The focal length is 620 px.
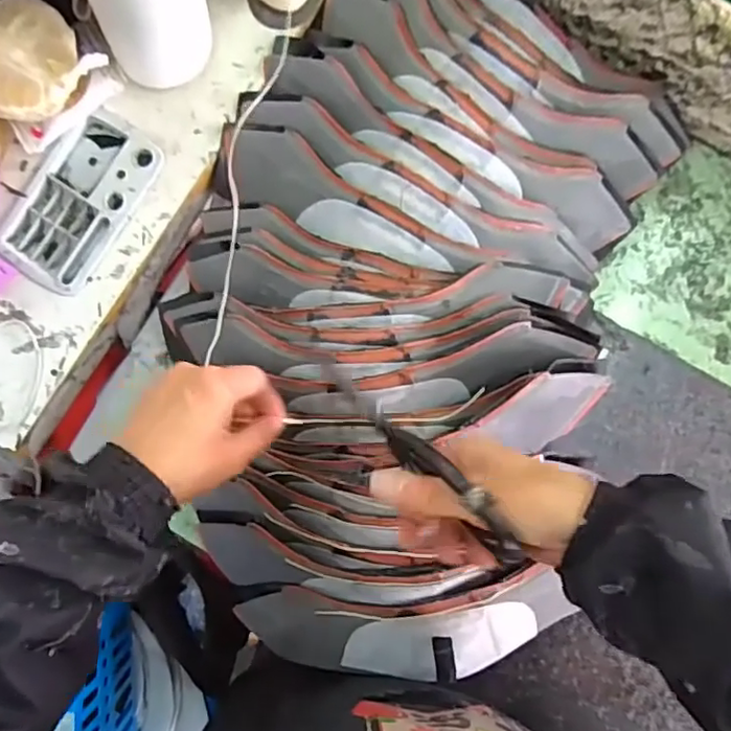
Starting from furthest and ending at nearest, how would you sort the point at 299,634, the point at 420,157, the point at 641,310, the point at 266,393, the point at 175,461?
the point at 641,310, the point at 420,157, the point at 299,634, the point at 266,393, the point at 175,461

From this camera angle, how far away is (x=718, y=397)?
537 mm

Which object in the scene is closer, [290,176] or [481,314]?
[481,314]

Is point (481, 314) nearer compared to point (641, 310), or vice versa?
point (481, 314)

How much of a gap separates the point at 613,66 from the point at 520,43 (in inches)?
3.48

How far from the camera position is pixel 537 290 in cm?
48.5

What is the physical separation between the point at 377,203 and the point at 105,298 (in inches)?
9.14

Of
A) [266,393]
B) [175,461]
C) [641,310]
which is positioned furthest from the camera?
[641,310]

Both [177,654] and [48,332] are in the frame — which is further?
[177,654]

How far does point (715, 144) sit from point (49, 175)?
1.836 ft

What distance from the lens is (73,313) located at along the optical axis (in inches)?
19.31

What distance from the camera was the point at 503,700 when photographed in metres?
0.48

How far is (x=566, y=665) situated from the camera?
0.49m

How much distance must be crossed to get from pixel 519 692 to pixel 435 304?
12.26 inches

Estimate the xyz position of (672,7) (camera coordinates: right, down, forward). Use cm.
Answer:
(21.2, -24.8, 51.6)

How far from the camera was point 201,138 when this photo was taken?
0.53 meters

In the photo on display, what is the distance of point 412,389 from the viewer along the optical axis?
464 millimetres

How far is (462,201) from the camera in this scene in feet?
1.69

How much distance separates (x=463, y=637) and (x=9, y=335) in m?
0.43

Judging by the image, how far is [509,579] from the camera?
0.44 metres

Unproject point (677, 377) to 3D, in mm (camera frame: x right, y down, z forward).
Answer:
(242, 15, 534)

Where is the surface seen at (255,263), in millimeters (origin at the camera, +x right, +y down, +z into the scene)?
(-92, -79, 504)

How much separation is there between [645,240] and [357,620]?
1.320ft
